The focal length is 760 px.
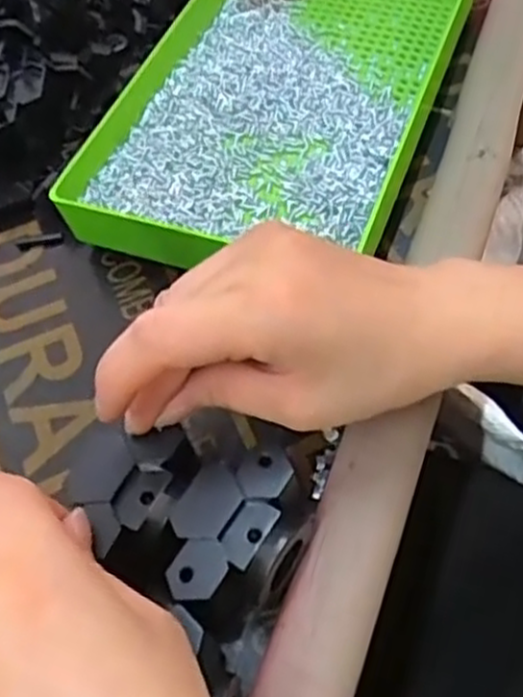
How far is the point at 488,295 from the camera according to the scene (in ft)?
0.893

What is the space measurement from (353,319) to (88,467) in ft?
0.467

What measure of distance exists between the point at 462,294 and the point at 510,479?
287 millimetres

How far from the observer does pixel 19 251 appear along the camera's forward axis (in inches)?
15.36

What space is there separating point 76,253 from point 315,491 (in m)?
0.172

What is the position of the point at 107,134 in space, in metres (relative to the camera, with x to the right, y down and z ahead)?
(-0.076, -0.108, 0.382)

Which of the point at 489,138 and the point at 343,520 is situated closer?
the point at 343,520

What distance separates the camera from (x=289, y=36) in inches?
16.69

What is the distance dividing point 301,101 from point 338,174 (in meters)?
0.059

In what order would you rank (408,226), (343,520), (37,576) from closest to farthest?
(37,576), (343,520), (408,226)

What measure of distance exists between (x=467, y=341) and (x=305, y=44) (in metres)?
0.236

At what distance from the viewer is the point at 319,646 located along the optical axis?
0.869 ft

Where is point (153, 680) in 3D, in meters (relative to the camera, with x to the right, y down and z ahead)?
(-0.026, 0.083, 0.202)

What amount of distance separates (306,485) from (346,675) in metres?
0.072

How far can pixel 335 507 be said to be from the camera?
0.290 m

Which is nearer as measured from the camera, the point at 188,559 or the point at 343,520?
the point at 188,559

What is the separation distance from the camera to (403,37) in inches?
16.39

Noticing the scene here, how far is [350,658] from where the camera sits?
263 mm

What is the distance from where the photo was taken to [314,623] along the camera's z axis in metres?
0.269

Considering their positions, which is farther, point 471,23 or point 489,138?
point 471,23

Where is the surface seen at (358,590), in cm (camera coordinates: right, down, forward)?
(3.5, 8.5, 27.2)

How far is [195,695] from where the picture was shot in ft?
0.677

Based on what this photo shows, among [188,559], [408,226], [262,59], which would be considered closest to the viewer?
[188,559]
